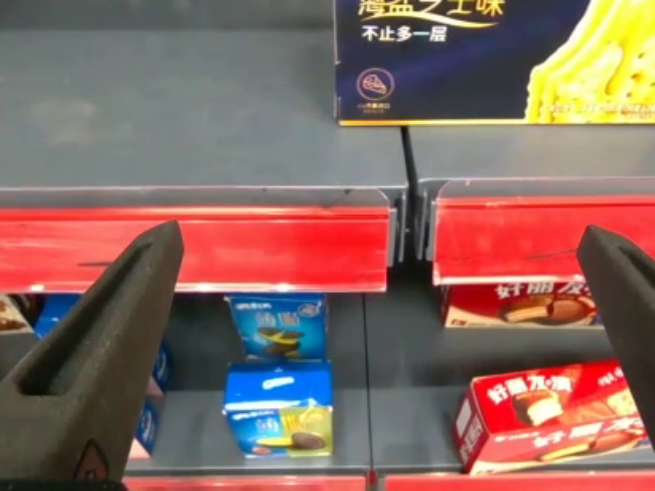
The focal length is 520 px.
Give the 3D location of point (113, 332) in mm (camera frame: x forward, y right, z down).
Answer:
(89, -36, 15)

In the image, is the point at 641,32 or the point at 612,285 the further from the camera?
the point at 641,32

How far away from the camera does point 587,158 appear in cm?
22.9

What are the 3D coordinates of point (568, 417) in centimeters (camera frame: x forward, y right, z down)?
(45.6, 21.8, 15.5)

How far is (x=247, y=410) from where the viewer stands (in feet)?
1.550

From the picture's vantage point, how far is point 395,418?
1.924 feet

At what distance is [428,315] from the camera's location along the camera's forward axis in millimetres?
662

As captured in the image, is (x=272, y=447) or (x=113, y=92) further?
(x=272, y=447)

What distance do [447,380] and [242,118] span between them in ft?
1.494

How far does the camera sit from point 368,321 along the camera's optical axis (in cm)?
66.3

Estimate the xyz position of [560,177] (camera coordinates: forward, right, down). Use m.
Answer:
(0.220, 0.101, -0.030)

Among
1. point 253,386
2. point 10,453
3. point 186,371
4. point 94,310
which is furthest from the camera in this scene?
point 186,371

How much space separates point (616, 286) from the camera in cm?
10.5

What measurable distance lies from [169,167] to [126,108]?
5.8 cm

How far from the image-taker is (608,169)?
222 millimetres

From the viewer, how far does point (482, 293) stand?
1.959 feet

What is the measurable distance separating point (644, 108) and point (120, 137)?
24.7 cm

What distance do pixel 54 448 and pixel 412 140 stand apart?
0.202 metres

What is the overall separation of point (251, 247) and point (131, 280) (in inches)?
5.08

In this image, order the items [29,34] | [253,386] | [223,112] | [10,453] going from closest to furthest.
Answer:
[10,453] < [223,112] < [29,34] < [253,386]

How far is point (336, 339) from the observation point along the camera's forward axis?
2.133 ft

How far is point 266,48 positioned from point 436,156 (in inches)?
5.31

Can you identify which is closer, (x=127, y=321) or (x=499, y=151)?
(x=127, y=321)
